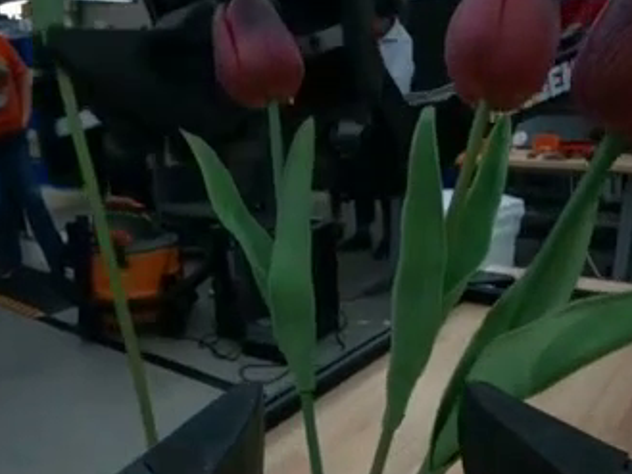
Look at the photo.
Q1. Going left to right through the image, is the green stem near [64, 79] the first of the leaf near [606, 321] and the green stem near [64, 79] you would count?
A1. yes

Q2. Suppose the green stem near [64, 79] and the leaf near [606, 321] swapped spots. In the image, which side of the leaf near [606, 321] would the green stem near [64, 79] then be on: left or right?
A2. right

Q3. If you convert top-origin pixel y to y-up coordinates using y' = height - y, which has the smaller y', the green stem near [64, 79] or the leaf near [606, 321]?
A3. the leaf

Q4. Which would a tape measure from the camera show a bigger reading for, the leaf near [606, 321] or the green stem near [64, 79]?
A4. the green stem

